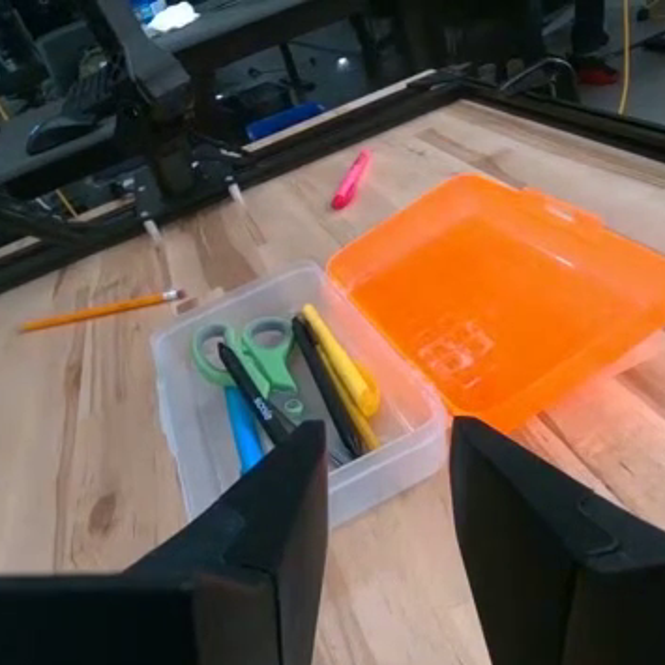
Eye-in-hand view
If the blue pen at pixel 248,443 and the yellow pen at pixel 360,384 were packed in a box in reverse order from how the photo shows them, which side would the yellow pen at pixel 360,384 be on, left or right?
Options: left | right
left
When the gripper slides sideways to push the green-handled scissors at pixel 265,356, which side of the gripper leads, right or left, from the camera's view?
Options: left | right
left
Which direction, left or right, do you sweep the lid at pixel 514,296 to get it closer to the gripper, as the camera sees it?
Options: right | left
left
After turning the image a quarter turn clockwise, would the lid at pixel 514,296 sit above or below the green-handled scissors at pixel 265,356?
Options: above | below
below
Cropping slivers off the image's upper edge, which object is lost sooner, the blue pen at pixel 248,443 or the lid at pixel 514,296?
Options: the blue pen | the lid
the lid
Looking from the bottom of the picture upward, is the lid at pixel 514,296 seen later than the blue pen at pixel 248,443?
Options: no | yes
yes
